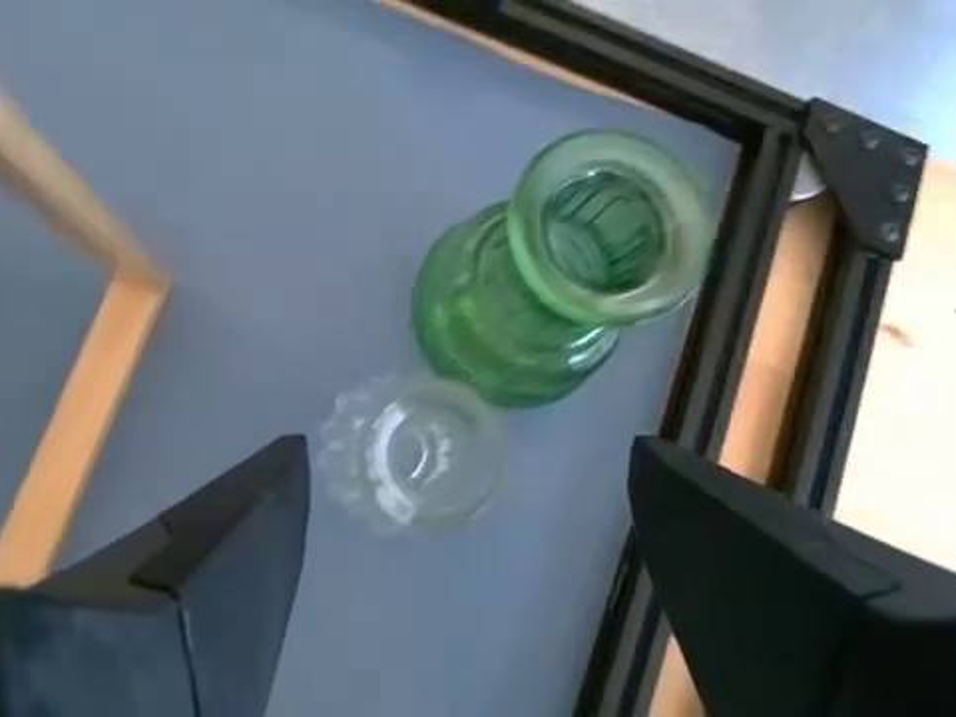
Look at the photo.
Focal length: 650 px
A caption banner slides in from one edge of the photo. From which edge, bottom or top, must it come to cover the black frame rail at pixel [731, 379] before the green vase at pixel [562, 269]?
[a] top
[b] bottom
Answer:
[b] bottom
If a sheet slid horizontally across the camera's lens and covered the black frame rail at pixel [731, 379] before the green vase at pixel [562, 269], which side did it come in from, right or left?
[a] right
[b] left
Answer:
[a] right
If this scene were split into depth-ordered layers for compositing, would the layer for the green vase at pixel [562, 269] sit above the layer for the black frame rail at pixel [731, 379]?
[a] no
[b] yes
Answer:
[b] yes
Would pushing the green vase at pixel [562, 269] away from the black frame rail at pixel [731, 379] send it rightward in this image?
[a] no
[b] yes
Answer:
[a] no
